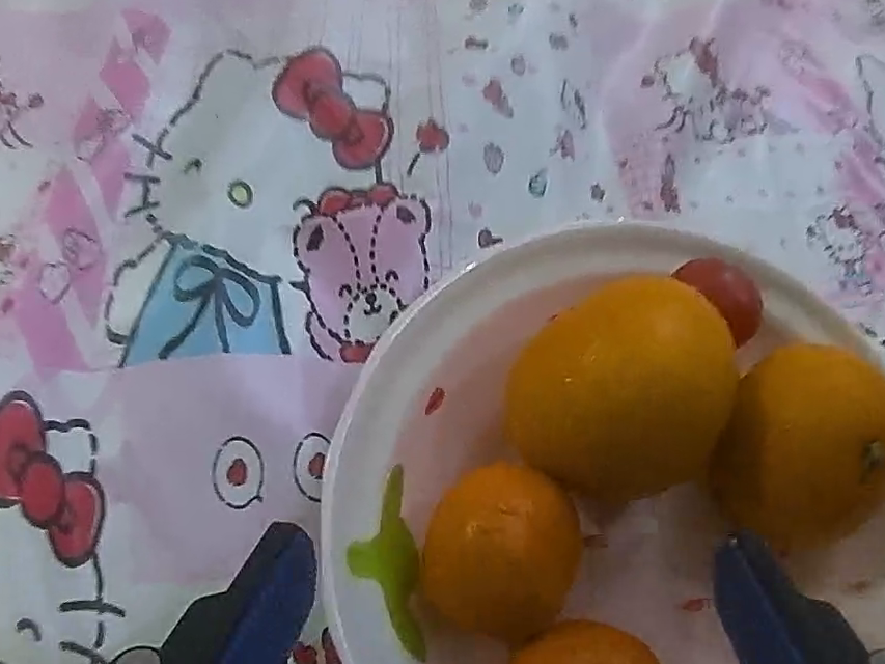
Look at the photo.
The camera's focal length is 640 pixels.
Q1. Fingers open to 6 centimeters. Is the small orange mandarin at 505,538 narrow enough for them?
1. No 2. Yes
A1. 2.

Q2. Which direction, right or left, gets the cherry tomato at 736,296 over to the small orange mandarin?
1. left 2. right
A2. 1.

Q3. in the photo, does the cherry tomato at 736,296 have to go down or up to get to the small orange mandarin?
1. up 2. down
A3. 2.

